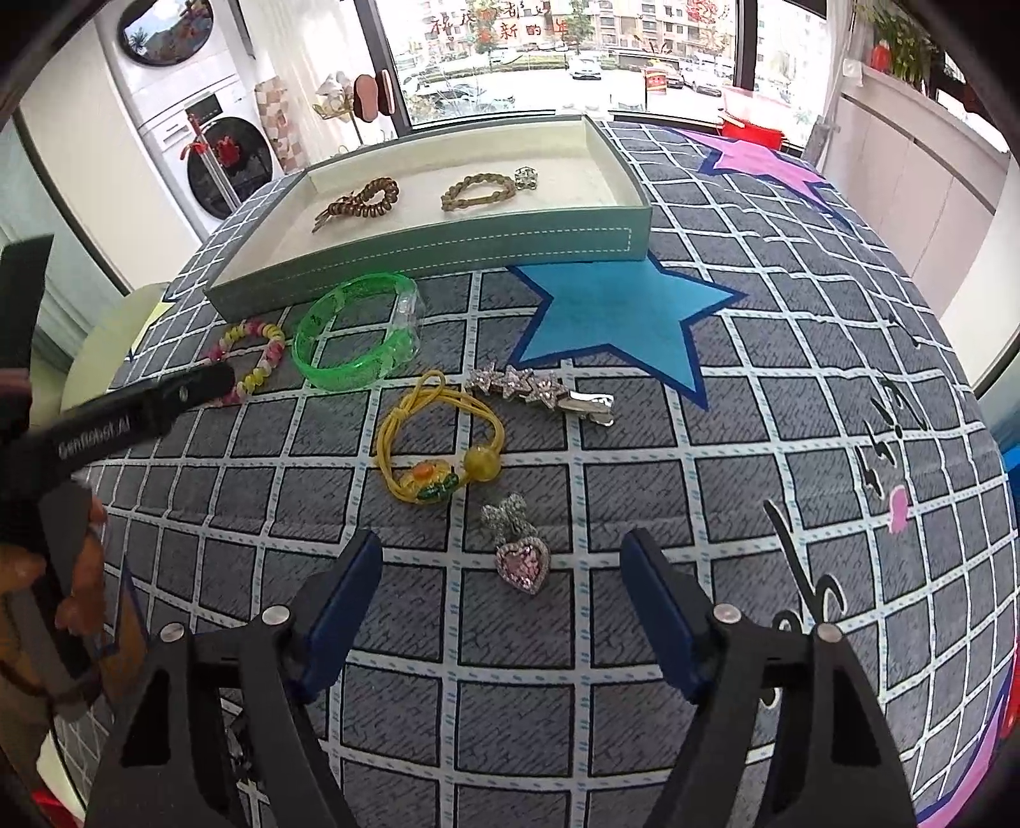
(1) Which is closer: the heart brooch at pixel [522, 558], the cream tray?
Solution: The heart brooch
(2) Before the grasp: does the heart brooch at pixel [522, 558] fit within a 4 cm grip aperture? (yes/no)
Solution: Yes
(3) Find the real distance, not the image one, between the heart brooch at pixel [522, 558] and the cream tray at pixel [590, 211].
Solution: 16 cm
